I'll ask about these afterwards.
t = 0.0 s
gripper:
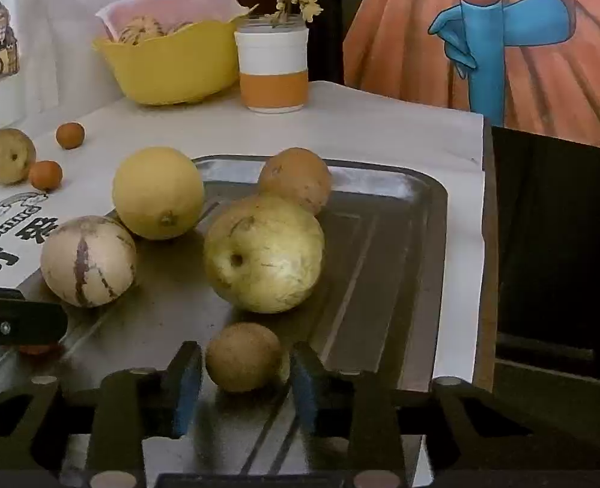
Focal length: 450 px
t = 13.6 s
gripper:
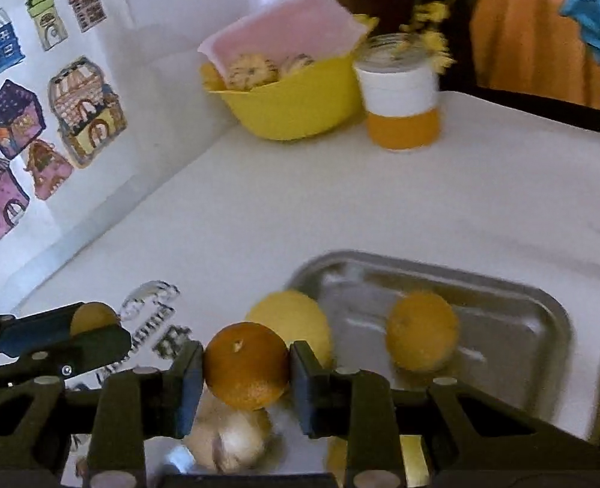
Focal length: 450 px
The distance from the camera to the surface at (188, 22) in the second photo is 19.5 inches.
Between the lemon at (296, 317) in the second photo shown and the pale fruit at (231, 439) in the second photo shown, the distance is 3.1 inches.
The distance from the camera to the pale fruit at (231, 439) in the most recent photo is 8.7 inches.
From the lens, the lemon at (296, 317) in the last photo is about 10.2 inches away.
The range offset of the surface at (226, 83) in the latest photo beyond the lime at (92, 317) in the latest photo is 10.4 inches.
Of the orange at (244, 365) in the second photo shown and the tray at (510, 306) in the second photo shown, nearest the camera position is the orange.
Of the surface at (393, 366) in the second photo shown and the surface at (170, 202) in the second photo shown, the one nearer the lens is the surface at (393, 366) in the second photo shown.
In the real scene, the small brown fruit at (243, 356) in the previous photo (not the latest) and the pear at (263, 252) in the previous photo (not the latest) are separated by 1.7 inches, point to point.
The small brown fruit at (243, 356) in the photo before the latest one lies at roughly 5.8 inches from the camera.
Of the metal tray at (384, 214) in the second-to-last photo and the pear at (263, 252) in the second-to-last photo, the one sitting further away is the metal tray.
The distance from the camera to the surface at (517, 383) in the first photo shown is 36.5 inches.
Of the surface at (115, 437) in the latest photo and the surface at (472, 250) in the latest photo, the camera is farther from the surface at (472, 250) in the latest photo.
